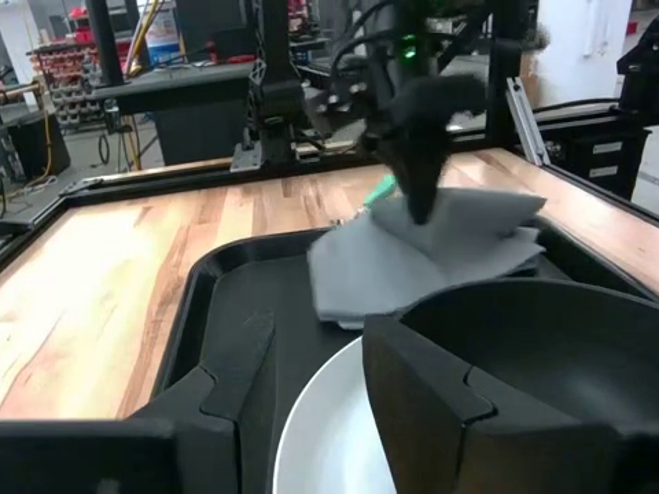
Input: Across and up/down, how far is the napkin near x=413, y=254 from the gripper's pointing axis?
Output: right 10.8 cm, down 8.2 cm
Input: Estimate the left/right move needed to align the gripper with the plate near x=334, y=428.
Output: right 2.1 cm
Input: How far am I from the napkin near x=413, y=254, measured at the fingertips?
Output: ~30.6 cm
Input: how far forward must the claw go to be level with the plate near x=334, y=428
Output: ~10.7 cm
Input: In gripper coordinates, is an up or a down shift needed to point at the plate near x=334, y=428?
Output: down
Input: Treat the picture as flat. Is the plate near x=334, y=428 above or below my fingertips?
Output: below
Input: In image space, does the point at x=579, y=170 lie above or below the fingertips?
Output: above
